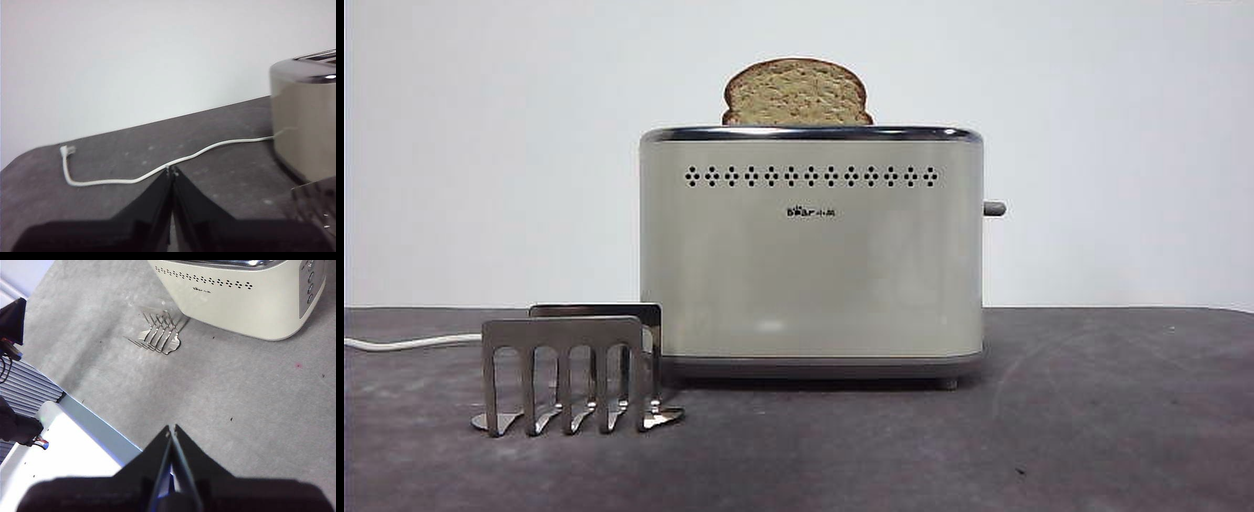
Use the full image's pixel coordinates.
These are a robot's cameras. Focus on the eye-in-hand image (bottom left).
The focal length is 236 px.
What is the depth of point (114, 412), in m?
0.506
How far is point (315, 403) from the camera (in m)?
0.345
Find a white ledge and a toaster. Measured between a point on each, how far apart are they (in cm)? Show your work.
White ledge: at (69, 444), depth ~ 53.5 cm
Toaster: at (247, 297), depth ~ 31.3 cm
Offset across the image ~ 41.3 cm
Depth offset = 53.5 - 31.3 = 22.2 cm
Distance = sqrt(offset across the image**2 + depth offset**2) = sqrt(41.3**2 + 22.2**2) = 46.9 cm
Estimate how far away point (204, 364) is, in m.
0.451
